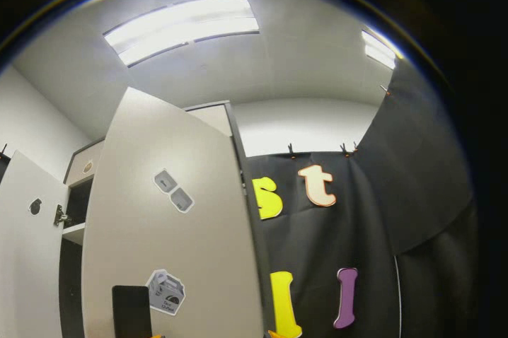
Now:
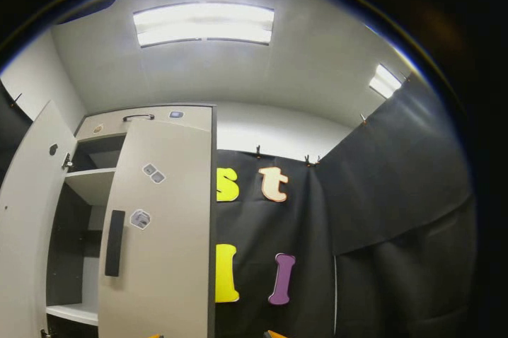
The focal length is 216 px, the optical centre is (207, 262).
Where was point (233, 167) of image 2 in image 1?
[269, 174]
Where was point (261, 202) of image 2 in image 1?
[309, 211]
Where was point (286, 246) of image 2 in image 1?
[346, 258]
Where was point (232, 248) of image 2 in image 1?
[288, 275]
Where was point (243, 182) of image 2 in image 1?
[284, 191]
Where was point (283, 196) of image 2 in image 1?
[332, 198]
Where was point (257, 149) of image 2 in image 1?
[290, 148]
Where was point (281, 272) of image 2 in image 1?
[344, 290]
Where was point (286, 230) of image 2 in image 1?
[342, 239]
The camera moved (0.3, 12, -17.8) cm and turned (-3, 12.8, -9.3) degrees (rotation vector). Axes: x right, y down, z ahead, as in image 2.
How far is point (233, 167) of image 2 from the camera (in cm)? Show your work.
Same point in image 1: (269, 174)
Lens distortion: too large to triangulate
Depth by eye ≈ 114.6 cm
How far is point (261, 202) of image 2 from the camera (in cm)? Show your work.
Same point in image 1: (309, 211)
Lens distortion: too large to triangulate
Depth by eye ≈ 112.1 cm
